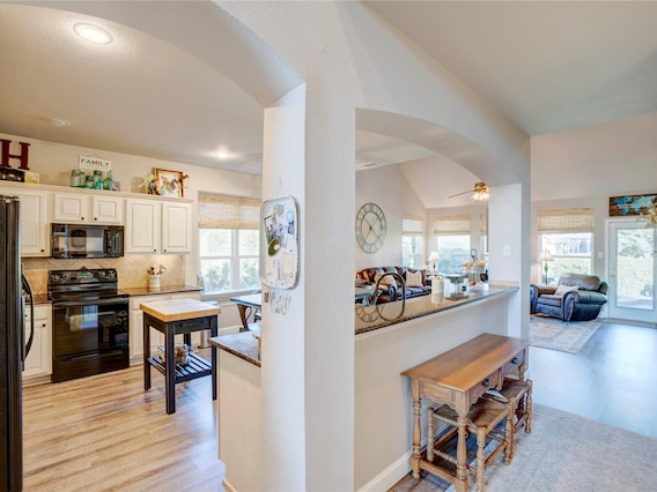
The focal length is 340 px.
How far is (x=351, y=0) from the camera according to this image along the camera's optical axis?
1571 millimetres

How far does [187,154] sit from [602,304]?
750cm

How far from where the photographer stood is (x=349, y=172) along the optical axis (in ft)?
5.02

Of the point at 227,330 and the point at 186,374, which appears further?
the point at 227,330

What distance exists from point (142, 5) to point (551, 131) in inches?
144

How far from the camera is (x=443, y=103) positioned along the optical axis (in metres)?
2.21

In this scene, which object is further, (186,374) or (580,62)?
(186,374)

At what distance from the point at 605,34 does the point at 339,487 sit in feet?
8.77

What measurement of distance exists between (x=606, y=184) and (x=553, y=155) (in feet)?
3.88

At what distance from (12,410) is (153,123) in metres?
2.48

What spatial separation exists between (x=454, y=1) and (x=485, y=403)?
7.76 ft

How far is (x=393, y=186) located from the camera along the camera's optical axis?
8461mm

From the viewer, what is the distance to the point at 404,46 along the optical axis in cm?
190

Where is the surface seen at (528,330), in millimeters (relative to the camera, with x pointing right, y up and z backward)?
(2077, -888, -3665)

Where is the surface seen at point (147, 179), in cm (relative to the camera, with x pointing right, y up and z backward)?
(-236, 86, -441)

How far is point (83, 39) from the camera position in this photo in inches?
74.8

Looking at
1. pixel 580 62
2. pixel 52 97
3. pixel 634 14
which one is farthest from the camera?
pixel 52 97

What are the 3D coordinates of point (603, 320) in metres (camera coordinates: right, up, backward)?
(5.27, -1.44, -6.80)

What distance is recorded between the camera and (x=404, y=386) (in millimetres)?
2216

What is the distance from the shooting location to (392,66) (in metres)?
1.81

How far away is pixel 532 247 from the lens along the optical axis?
7.88 meters

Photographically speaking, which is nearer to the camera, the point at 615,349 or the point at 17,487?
the point at 17,487

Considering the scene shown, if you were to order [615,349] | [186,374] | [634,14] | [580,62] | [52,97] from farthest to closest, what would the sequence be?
[615,349], [186,374], [52,97], [580,62], [634,14]
